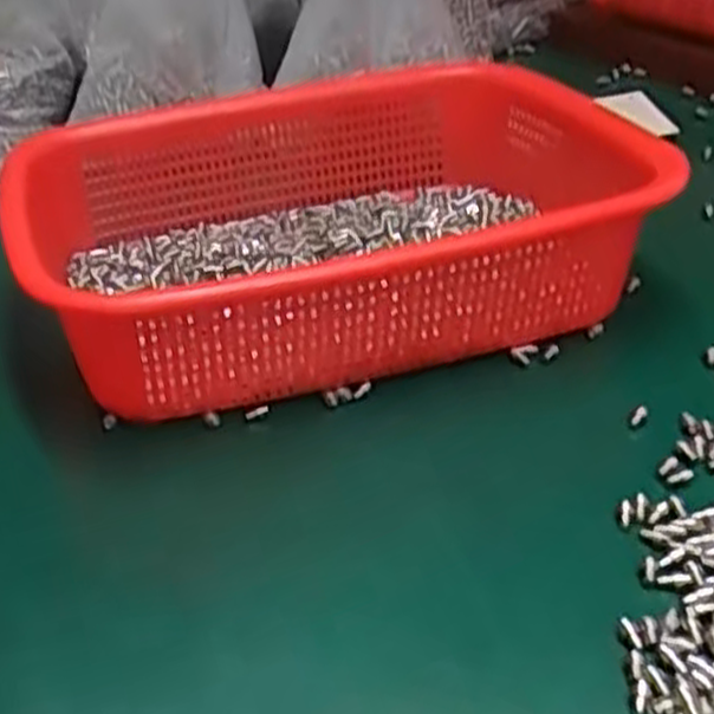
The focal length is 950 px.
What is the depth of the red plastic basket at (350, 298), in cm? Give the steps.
Edges: (18, 285), (690, 170)
Physical size ~ 33.3 cm
Size in pixels = sqrt((690 - 18)**2 + (285 - 170)**2) = 682 px
Distance = focal length * physical size / size in pixels = 950 * 33.3 / 682 = 46.4 cm
